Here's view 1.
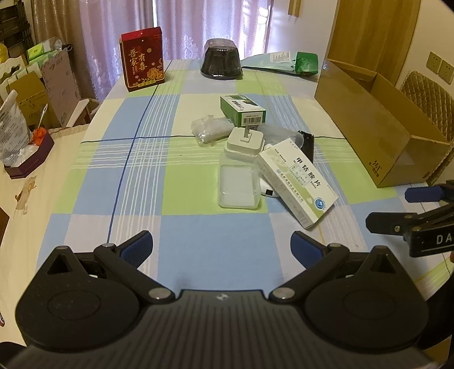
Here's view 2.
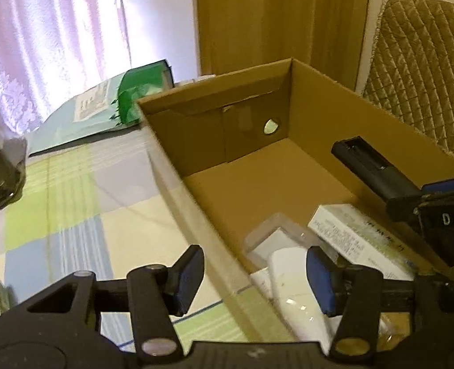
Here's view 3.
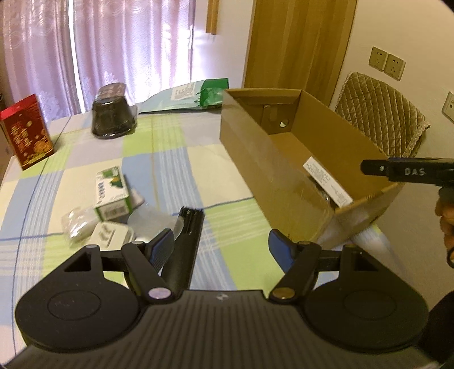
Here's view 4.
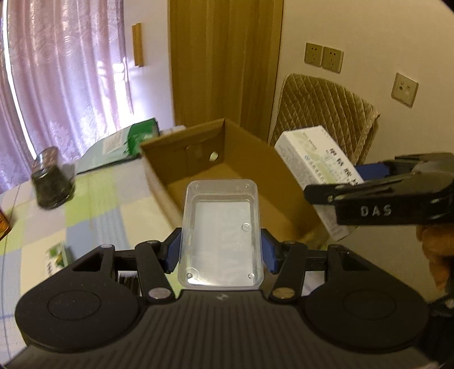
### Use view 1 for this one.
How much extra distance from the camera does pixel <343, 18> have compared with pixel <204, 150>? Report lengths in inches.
6.6 inches

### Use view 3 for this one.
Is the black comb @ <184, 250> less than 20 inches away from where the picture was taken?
Yes

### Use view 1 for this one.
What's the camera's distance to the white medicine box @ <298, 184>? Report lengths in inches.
10.6 inches

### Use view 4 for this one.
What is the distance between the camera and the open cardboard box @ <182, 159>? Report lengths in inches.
18.6 inches

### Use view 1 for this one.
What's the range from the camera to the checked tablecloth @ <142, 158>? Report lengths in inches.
13.4 inches

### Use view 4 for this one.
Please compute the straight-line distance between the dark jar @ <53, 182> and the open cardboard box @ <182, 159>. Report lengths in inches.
13.3 inches

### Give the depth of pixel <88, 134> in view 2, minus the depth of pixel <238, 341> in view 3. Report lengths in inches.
17.8 inches

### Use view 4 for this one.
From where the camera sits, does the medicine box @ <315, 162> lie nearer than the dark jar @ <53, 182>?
Yes

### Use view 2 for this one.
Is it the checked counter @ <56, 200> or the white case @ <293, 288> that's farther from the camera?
The checked counter

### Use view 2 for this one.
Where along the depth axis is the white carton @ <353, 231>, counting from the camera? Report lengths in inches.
10.9 inches

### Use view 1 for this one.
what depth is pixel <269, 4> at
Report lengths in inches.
41.4 inches

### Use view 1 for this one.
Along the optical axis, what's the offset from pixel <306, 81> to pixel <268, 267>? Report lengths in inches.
-14.7 inches

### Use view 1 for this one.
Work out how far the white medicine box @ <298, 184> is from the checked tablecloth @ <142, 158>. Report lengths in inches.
9.9 inches

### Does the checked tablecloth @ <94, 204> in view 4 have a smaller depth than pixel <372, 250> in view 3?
No

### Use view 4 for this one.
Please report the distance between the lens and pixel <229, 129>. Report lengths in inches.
18.7 inches

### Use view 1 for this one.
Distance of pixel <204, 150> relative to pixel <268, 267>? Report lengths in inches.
8.5 inches

